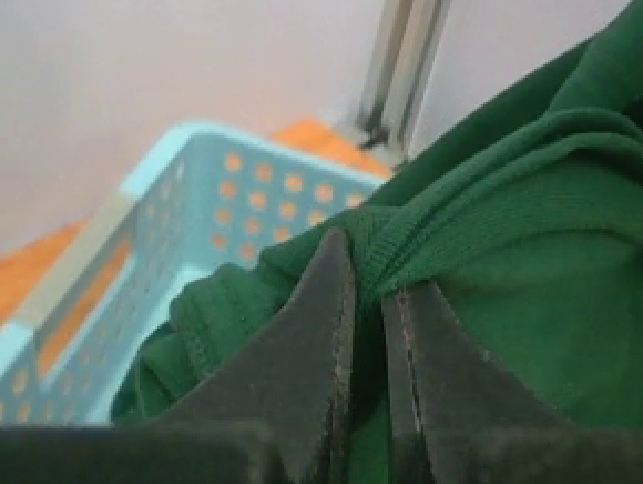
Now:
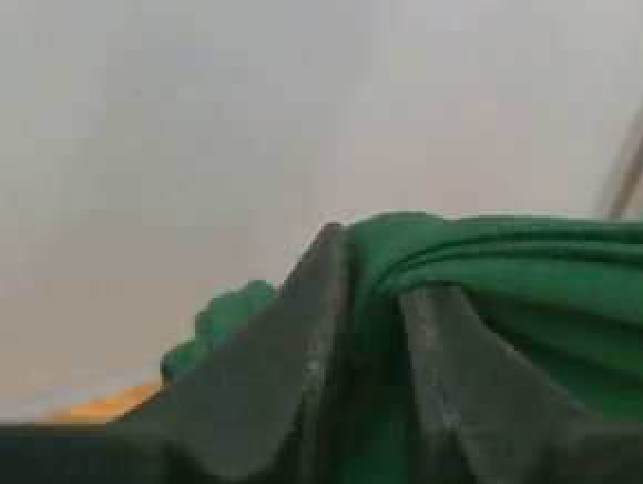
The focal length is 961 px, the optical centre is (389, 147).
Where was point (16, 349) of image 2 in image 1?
out of view
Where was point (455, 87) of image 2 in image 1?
out of view
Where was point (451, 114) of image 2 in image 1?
out of view
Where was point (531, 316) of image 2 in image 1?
moved
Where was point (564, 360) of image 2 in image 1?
moved
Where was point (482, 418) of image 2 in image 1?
on the gripper
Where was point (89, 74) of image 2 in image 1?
out of view
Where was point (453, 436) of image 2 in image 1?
on the gripper
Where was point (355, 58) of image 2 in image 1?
out of view
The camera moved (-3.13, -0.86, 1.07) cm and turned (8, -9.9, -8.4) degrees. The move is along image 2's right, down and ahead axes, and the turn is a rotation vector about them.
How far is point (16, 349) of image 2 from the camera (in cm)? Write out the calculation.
Match in image 1: out of view, so can't triangulate
Depth by eye ≈ 39.0 cm
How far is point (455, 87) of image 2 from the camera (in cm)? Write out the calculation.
Match in image 1: out of view, so can't triangulate
Depth by eye ≈ 47.1 cm
